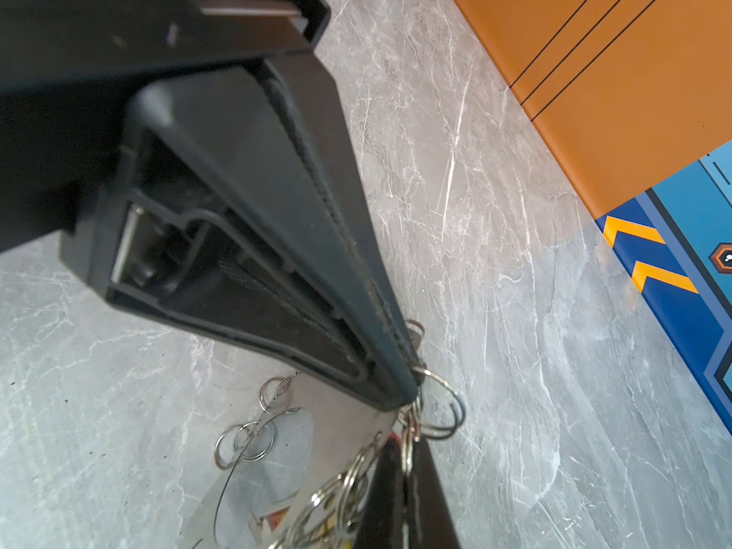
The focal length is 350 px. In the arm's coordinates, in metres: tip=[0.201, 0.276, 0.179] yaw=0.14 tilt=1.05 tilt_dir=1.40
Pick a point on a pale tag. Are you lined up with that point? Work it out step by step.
Pale tag: pixel (271, 466)
Where the gripper would land if lowered vertically: (281, 462)
Error right in the image ≈ -0.005 m
Error up in the image ≈ -0.002 m
Image right, in the arm's axes = (cos(yaw), sin(yaw)) = (cos(0.14), sin(0.14)) = (0.990, 0.140)
Image up, in the arm's axes = (-sin(yaw), cos(yaw)) = (-0.140, 0.990)
Move = error right × image right + error up × image up = -0.005 × (0.990, 0.140) + (-0.002) × (-0.140, 0.990) = (-0.005, -0.003) m
Goal = tip + move = (0.201, 0.276) + (-0.005, -0.003) = (0.196, 0.273) m
Distance to move = √((-0.005)² + (-0.003)²) = 0.006 m
Lined up (within 0.02 m)? 0.006 < 0.02, so yes
